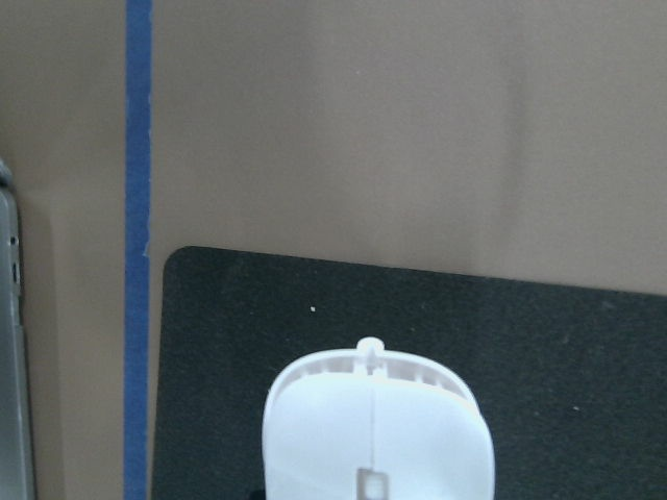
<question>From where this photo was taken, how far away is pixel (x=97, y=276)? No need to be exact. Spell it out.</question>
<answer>nineteen centimetres</answer>
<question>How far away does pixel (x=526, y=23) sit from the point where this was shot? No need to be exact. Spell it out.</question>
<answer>sixteen centimetres</answer>
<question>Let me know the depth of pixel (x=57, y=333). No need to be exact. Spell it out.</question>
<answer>nineteen centimetres</answer>
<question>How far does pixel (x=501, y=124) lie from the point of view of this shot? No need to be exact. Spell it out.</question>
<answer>seventeen centimetres</answer>
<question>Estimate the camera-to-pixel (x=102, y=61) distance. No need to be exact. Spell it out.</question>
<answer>eighteen centimetres</answer>
